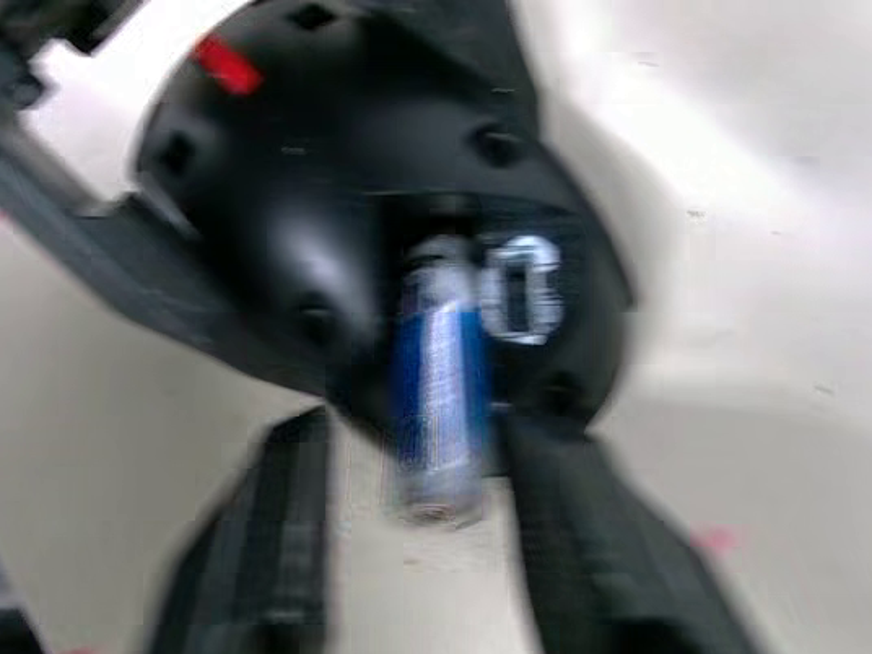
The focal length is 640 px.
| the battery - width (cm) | 1.5 |
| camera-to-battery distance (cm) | 9.5 |
